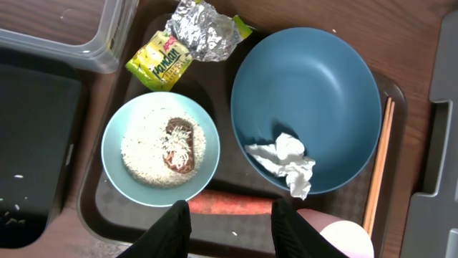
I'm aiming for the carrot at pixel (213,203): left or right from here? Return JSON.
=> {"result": "left"}
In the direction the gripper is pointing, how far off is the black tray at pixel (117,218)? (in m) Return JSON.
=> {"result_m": 0.128}
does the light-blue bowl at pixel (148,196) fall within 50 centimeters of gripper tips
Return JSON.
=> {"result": true}
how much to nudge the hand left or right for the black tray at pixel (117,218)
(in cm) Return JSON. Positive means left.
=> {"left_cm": 13.4}
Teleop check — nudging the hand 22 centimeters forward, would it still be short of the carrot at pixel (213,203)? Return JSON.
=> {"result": false}
